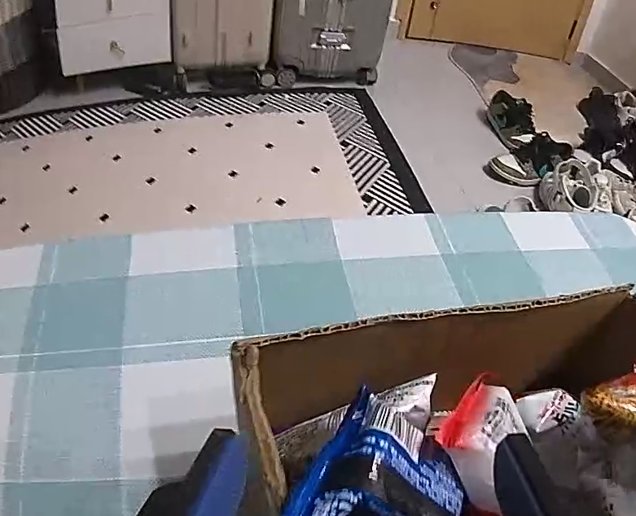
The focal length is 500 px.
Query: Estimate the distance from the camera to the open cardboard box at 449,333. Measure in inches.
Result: 8.0in
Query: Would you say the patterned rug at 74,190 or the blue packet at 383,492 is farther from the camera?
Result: the patterned rug
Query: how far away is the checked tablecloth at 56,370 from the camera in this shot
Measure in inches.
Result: 10.6in
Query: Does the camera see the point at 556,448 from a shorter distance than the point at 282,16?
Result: yes
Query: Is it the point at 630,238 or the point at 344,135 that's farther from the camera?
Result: the point at 344,135
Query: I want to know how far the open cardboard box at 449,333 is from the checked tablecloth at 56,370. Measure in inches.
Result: 8.9in
